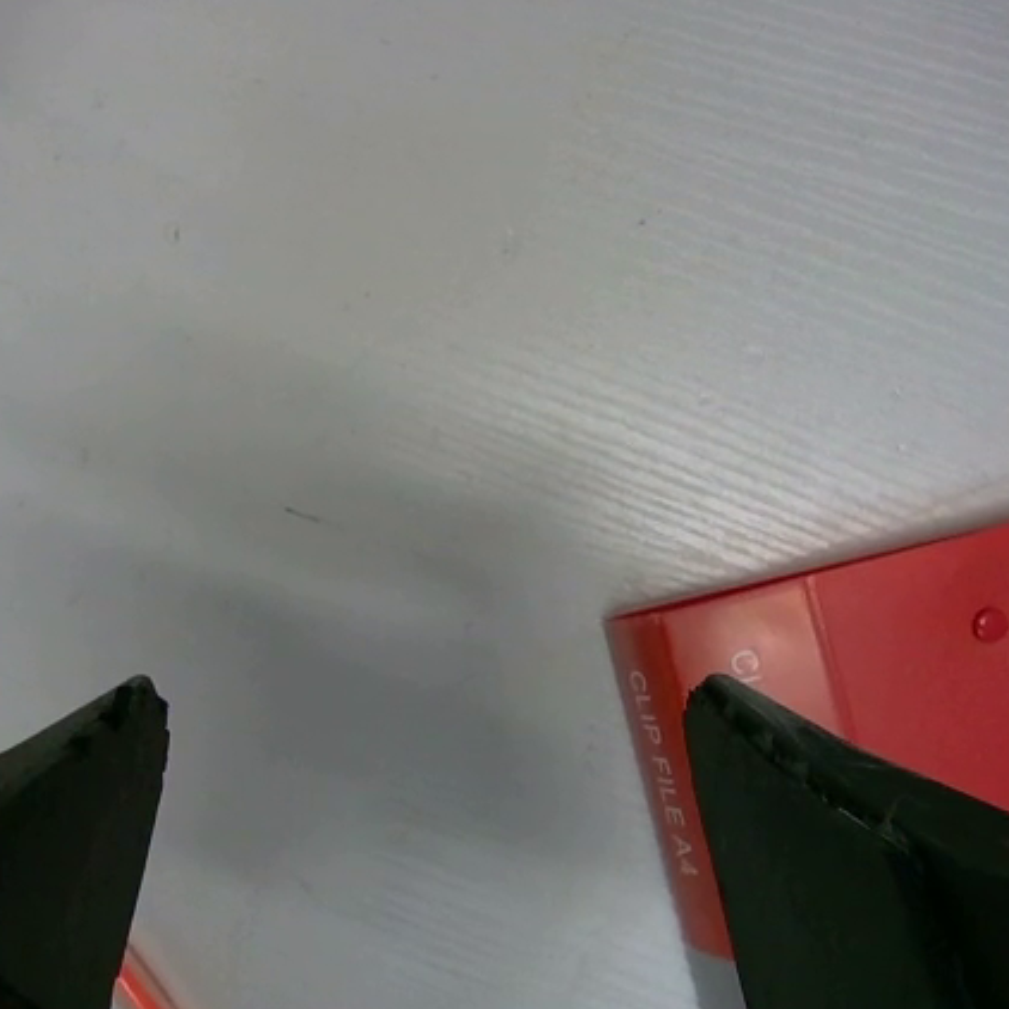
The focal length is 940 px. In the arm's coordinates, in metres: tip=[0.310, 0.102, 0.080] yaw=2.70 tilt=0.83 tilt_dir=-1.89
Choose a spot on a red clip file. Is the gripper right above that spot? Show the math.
Red clip file: at (950, 687)
Spot straight below the gripper: (471, 635)
Offset right in the picture ~ 0.111 m
Offset up in the picture ~ -0.010 m
Picture right, in the arm's axes = (cos(yaw), sin(yaw)) = (cos(2.70), sin(2.70)) = (-0.904, 0.427)
Picture up, in the arm's axes = (-sin(yaw), cos(yaw)) = (-0.427, -0.904)
Move = offset right * picture right + offset up * picture up = 0.111 * (-0.904, 0.427) + (-0.010) * (-0.427, -0.904) = (-0.096, 0.056) m
Goal = tip + move = (0.310, 0.102) + (-0.096, 0.056) = (0.214, 0.158) m
Distance to move = sqrt((-0.096)**2 + 0.056**2) = 0.111 m
Lined up (within 0.02 m)? 0.111 >= 0.02, so no
